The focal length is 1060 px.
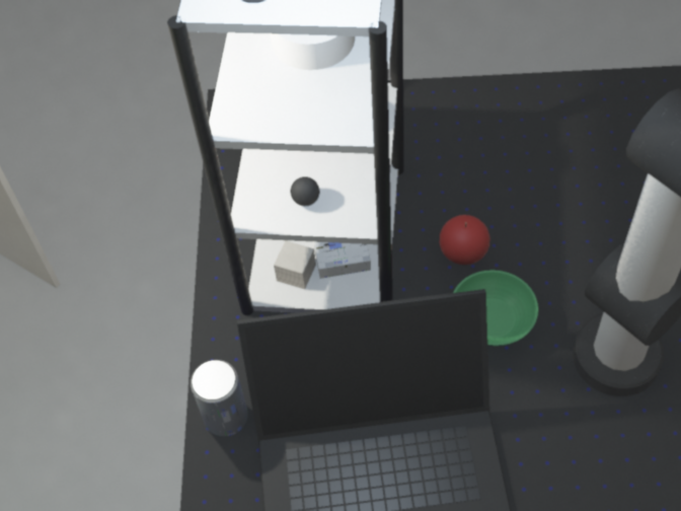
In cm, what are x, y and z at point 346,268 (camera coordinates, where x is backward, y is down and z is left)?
(-167.0, 2.0, -0.9)

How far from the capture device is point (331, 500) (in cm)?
148.1

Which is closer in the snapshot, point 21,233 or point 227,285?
point 227,285

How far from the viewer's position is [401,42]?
1.55m

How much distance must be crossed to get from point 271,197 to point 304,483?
410 millimetres

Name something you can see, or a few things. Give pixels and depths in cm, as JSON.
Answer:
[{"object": "cube", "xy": [295, 265], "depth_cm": 164.2}, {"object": "ball", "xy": [304, 191], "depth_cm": 148.0}, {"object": "box", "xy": [342, 259], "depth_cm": 166.7}, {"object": "can", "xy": [219, 397], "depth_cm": 145.8}]

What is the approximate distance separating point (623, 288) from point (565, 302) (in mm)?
265

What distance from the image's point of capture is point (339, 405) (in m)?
1.52

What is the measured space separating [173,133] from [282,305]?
4.063 ft

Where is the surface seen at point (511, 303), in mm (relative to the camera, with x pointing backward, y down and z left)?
(-1649, 75, -267)

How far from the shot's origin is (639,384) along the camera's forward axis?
153.4 centimetres

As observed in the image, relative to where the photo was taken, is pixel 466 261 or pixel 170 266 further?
pixel 170 266

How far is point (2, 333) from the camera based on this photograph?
97.15 inches

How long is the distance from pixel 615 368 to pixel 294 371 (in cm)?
47.1

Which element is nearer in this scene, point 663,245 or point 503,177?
point 663,245

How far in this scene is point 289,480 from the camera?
1.50 meters

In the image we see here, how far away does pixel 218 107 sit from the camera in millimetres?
1356

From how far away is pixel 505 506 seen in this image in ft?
4.80
